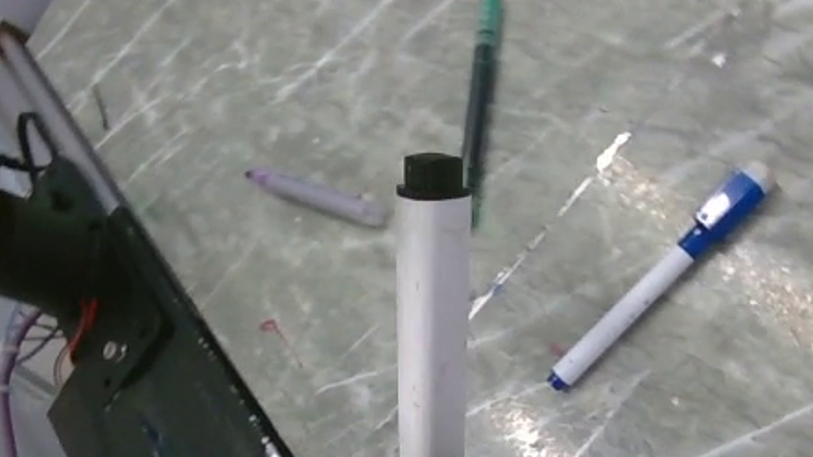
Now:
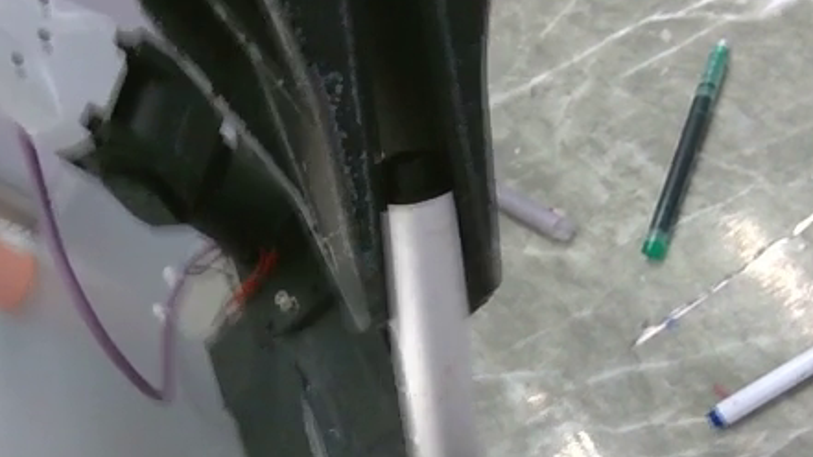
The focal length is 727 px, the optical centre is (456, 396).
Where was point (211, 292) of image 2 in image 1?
[46, 358]
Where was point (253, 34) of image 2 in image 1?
moved
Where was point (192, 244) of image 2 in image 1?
[19, 310]
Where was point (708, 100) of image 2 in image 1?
[489, 47]
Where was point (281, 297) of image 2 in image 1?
[109, 349]
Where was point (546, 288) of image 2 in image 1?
[370, 279]
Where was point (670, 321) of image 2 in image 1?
[496, 288]
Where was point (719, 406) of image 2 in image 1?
[556, 368]
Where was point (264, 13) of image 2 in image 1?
moved
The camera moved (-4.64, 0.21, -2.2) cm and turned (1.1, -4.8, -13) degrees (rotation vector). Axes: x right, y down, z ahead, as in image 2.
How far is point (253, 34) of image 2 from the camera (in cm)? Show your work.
In image 1: it moved, so can't triangulate
Estimated depth ≈ 11.6 cm
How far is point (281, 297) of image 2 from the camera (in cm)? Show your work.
In image 1: (109, 349)
Lens distortion: small
Without the rotation = (109, 349) rotated by (-1.1, 4.8, 13) degrees = (198, 297)
Shift in x = 198 − 281 = -83 px
Pixels from centre = 198 − 456 = -258 px
Depth = (focal length × move right − pixels from centre × move ahead) ÷ shift = (727 × (-4.64) − (-258) × (-2.2)) ÷ (-83) = (-3373.28 − 567.6) ÷ (-83) = -3940.88 ÷ (-83) = 47.5 cm
